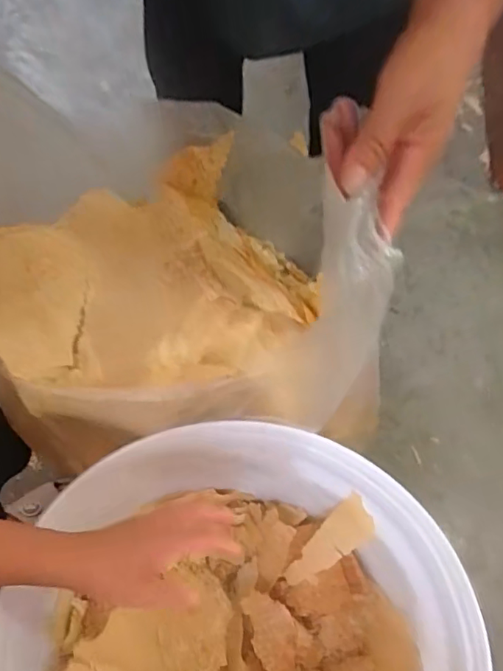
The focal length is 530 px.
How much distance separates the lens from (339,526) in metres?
0.64

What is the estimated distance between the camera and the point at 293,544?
2.212 ft

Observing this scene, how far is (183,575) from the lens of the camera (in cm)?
42.4

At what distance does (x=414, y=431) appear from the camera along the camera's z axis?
3.129 ft

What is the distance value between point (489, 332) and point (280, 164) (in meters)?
0.68

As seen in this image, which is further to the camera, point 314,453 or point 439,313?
point 439,313

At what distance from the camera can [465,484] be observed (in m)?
0.93

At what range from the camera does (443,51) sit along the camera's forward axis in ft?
1.18

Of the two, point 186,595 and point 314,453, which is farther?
point 314,453

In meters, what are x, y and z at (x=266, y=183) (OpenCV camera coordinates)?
(0.012, -0.147, 0.633)

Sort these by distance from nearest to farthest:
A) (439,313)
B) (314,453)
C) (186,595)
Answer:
(186,595), (314,453), (439,313)

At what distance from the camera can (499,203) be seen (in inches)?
47.22

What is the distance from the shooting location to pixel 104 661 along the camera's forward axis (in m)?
0.53

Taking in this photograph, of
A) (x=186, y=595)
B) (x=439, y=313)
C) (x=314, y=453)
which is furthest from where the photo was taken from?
(x=439, y=313)

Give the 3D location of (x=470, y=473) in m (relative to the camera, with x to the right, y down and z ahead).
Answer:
(0.385, 0.254, 0.938)

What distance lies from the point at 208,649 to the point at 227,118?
61.5 centimetres

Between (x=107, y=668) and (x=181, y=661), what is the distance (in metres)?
0.12

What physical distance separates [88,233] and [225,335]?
0.18 m

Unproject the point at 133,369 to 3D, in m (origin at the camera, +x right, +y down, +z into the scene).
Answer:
(-0.121, 0.040, 0.535)

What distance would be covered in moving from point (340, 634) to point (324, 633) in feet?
0.08

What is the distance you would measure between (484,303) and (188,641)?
2.827ft

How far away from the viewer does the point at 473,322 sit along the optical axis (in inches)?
43.70
